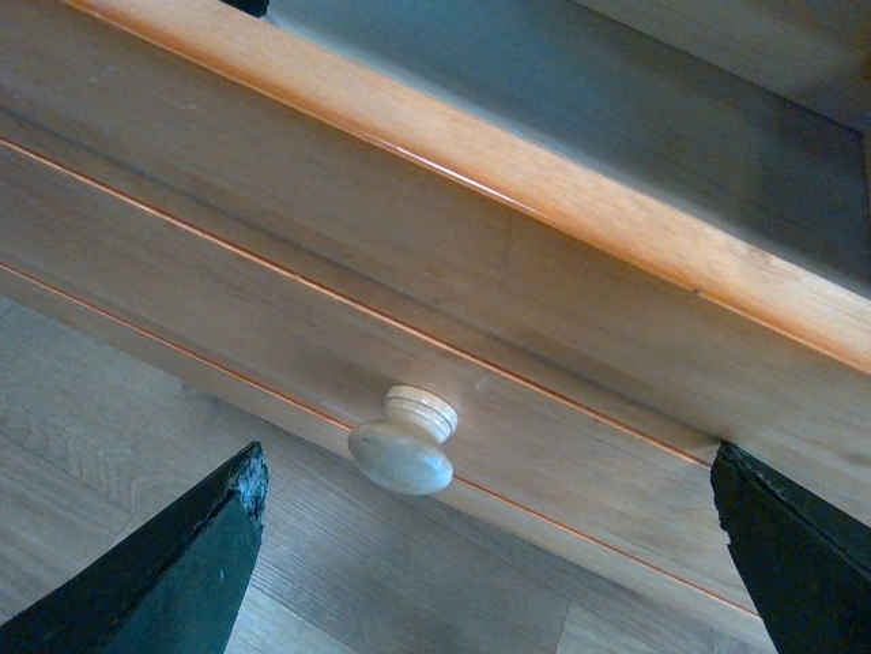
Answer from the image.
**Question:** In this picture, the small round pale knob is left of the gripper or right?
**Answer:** left

